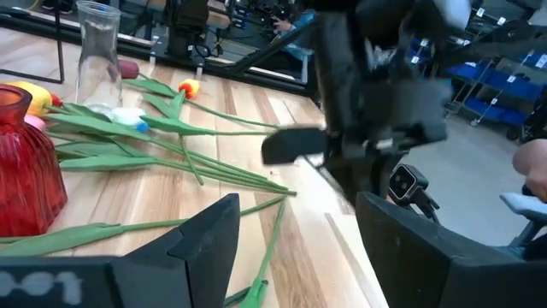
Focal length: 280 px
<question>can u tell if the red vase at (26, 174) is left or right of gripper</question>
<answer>left</answer>
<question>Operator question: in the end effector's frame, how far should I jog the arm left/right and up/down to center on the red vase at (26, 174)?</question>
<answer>18.8 centimetres left / 2.4 centimetres down</answer>
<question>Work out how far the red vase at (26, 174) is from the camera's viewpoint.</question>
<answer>19.5 centimetres</answer>
